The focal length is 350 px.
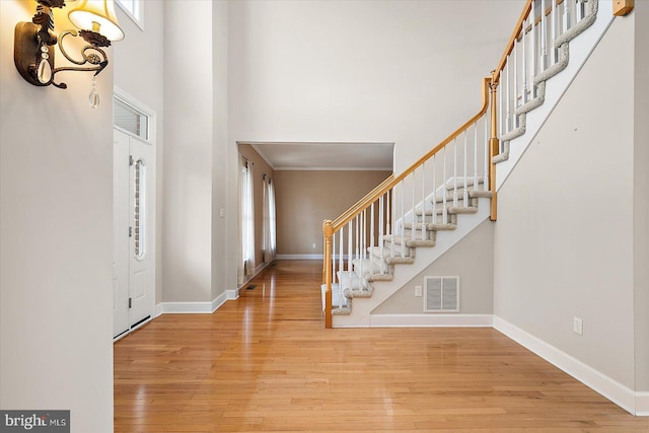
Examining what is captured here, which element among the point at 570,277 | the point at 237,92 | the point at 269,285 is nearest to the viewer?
the point at 570,277

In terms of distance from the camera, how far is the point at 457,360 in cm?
295

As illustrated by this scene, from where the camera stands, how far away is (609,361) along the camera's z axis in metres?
2.30

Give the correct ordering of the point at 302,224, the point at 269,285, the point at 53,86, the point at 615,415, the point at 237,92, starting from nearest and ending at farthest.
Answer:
1. the point at 53,86
2. the point at 615,415
3. the point at 237,92
4. the point at 269,285
5. the point at 302,224

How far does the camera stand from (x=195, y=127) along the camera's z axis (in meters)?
4.46

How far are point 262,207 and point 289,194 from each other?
2.12m

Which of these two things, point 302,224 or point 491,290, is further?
point 302,224

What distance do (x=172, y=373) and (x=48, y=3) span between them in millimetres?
2453

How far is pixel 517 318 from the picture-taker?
341 centimetres

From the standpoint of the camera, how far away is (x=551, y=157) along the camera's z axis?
292 centimetres

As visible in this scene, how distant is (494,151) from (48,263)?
3935 millimetres

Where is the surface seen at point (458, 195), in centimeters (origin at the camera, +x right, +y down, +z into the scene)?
(151, -24, 397)

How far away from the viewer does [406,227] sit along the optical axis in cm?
418

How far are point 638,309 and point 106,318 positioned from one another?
9.61 ft

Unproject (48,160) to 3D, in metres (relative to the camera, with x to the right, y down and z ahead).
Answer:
(-1.04, -0.21, 1.33)

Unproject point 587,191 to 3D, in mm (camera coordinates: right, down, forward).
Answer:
(1865, -180, 2500)

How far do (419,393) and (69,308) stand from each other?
6.89 feet

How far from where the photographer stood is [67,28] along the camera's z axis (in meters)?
1.42

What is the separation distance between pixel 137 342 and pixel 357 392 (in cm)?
226

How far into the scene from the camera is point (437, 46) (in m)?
5.09

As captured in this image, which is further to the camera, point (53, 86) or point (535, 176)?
point (535, 176)

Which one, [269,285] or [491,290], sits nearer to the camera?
[491,290]

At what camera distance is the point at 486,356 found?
9.98 feet
